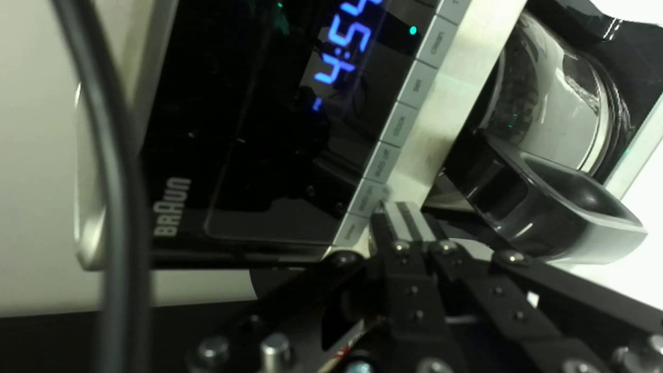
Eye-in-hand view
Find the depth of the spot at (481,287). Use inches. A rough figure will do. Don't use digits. four inches
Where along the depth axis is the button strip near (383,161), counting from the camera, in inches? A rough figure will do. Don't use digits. six inches
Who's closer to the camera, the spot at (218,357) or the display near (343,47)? the spot at (218,357)
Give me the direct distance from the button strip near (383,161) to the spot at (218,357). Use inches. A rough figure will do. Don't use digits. four inches
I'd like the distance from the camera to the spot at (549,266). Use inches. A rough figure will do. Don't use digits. five inches
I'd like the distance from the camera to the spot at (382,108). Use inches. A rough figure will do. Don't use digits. six inches
